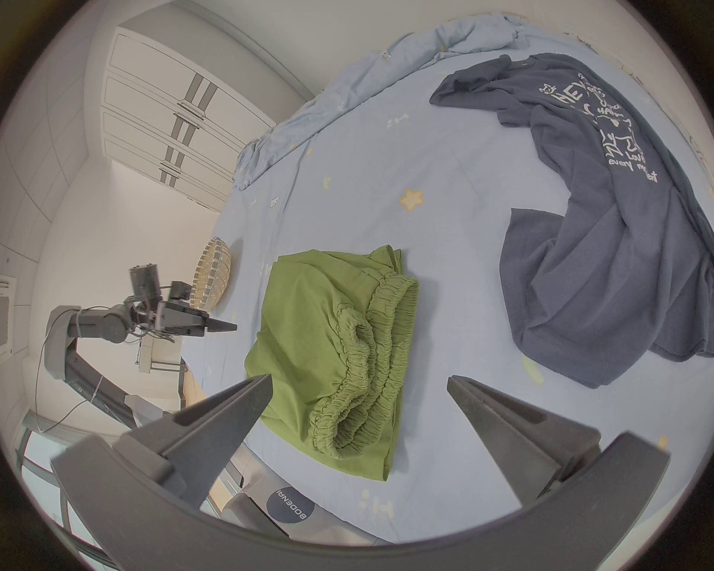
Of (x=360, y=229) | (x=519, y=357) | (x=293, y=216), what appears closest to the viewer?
(x=519, y=357)

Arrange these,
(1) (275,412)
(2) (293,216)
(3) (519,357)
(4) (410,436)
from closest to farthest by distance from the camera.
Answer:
(3) (519,357) < (4) (410,436) < (1) (275,412) < (2) (293,216)

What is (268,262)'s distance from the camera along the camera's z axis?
1.396 feet

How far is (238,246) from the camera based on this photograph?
60.3 cm

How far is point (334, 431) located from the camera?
0.136 meters

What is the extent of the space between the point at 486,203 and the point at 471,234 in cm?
4.5

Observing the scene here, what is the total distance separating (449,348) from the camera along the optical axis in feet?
0.561

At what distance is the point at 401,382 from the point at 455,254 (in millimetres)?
144

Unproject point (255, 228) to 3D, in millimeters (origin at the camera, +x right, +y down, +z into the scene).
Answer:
(-320, -180, 552)

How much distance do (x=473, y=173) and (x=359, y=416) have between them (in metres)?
0.310

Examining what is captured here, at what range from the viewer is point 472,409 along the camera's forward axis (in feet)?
0.215

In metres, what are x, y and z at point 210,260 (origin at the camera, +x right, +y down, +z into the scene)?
(-0.580, -0.099, 0.645)

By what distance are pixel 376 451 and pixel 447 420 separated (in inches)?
3.05

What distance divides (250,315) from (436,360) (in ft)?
1.306

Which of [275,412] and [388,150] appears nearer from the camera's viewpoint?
[275,412]

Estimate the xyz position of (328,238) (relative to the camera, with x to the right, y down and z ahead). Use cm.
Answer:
(-4.7, -8.0, 32.2)

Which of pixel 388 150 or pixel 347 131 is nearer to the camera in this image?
pixel 388 150

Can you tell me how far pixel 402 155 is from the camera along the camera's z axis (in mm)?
284

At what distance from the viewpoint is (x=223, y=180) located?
1489mm

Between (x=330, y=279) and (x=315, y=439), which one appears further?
(x=330, y=279)

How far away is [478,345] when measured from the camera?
15.6 cm

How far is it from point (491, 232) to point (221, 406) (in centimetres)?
25.0

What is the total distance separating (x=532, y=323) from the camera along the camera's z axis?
12.2 centimetres
